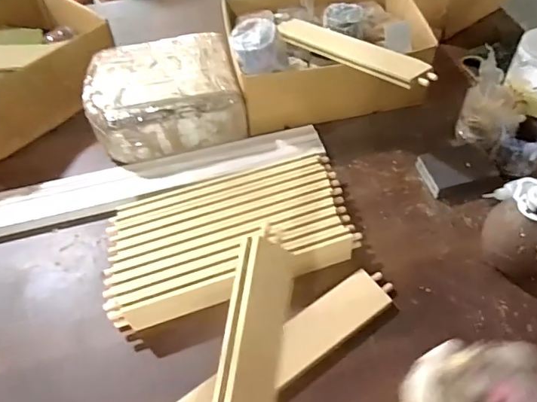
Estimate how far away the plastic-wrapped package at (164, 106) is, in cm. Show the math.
Edge pixels: (84, 113), (236, 79)
Actual span: about 25.8 cm
Span in pixels = sqrt((236 - 84)^2 + (113 - 79)^2) = 156 px
Focal length: about 460 px
Distance from the camera = focal length * actual span / span in pixels = 460 * 25.8 / 156 = 76.1 cm
